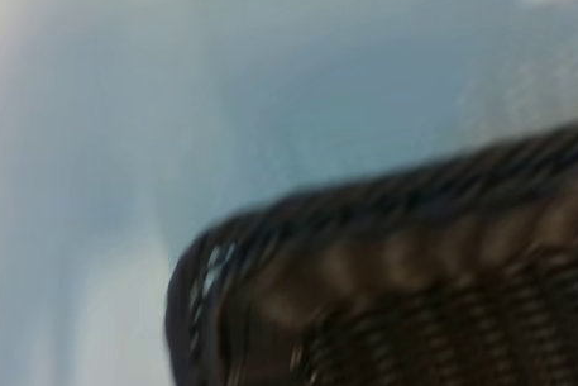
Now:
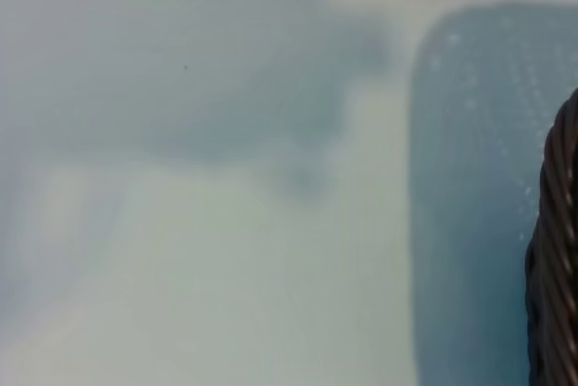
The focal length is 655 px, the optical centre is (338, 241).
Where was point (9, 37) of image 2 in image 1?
out of view
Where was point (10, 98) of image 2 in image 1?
out of view
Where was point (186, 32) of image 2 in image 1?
out of view
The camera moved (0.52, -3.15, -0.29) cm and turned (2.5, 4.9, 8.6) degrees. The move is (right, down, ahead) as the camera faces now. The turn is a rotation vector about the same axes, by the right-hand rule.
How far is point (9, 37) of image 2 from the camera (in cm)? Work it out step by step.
Same point in image 1: out of view, so can't triangulate
Depth ≈ 24.5 cm
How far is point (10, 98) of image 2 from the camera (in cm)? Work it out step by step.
Same point in image 1: out of view, so can't triangulate
Depth ≈ 24.3 cm
